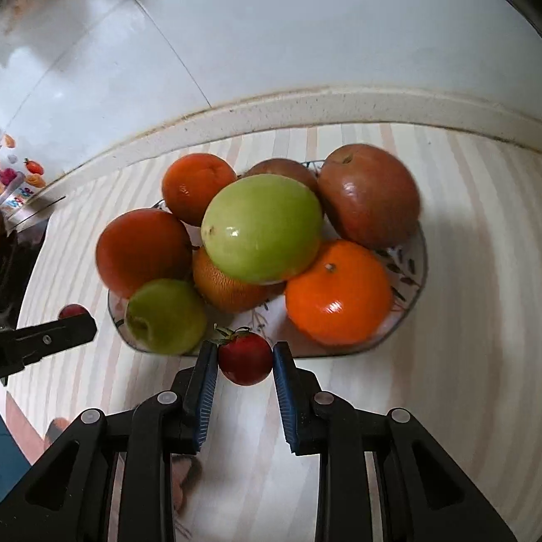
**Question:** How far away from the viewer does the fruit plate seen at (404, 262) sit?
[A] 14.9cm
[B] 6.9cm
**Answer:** A

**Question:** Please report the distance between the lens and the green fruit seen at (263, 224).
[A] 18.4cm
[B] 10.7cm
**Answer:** B

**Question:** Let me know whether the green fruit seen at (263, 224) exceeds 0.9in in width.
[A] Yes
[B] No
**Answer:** A

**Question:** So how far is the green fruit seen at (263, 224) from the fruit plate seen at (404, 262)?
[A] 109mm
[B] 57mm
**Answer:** A

